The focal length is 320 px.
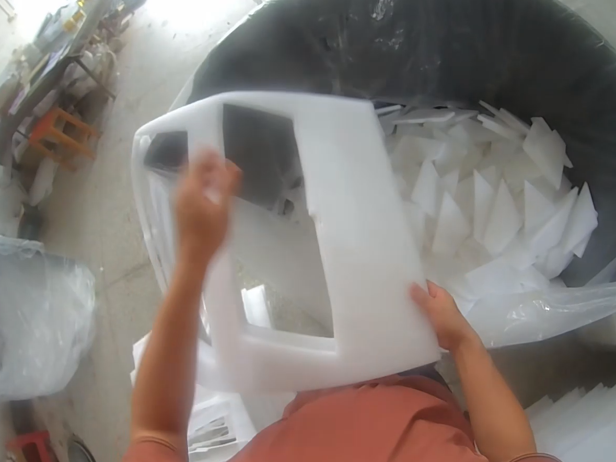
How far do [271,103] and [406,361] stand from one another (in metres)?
0.49

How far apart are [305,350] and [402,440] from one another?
202mm

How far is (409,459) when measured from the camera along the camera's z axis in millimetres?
214

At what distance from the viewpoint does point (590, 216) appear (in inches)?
24.09

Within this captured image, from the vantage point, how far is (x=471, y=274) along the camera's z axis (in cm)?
76.1

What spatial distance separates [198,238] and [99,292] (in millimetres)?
1848

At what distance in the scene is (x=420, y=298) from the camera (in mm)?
443

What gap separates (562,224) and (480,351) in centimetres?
57.2

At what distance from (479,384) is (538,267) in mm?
568

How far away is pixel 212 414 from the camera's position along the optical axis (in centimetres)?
92.6

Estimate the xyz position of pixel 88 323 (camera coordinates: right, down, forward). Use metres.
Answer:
(-1.384, 0.520, 1.590)

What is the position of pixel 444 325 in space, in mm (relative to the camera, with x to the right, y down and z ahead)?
(199, 137, 427)

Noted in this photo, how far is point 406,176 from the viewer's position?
0.90 meters

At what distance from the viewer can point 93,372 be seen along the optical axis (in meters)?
1.54

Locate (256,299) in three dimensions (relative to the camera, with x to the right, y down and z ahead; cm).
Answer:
(-21.8, 28.5, 131.9)

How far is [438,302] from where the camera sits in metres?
0.44

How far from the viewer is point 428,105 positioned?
3.368 feet
